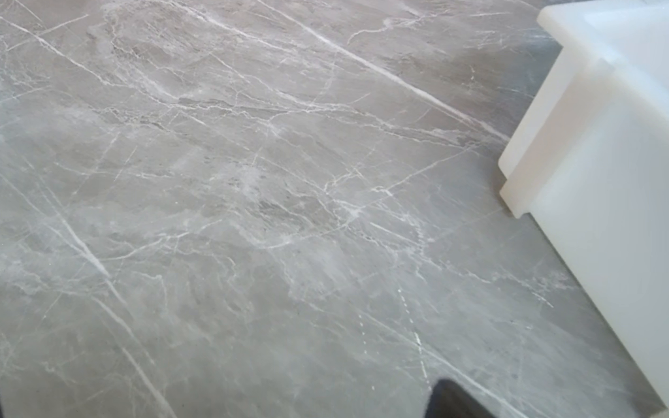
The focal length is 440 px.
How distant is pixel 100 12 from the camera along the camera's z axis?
0.287 metres

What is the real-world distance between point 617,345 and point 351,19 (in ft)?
0.735

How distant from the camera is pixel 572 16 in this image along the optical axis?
18.7 cm

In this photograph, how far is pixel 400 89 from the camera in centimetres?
27.7

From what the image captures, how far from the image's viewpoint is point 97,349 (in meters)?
0.163

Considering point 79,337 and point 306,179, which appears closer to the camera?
point 79,337

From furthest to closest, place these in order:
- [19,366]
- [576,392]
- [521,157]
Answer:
[521,157], [576,392], [19,366]

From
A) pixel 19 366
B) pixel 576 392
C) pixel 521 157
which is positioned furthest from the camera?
pixel 521 157

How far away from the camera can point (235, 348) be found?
17.5 cm

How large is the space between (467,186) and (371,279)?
73mm

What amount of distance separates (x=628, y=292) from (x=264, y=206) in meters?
0.140

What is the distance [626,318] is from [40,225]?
0.798 feet

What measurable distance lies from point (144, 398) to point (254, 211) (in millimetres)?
89

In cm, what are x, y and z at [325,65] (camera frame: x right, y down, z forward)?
(-0.7, -8.6, 28.3)

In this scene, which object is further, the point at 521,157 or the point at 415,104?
the point at 415,104

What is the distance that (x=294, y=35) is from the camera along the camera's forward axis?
29.8cm

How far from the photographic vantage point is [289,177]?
22.6 cm

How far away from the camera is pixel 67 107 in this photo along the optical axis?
23.0 centimetres

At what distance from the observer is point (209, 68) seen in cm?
26.6

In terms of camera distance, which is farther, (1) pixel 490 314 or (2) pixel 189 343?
(1) pixel 490 314

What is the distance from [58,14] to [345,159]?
0.240m

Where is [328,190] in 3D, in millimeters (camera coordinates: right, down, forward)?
(-5, -9, 226)

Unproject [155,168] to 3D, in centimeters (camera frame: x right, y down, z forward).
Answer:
(-9.4, -1.9, 21.6)
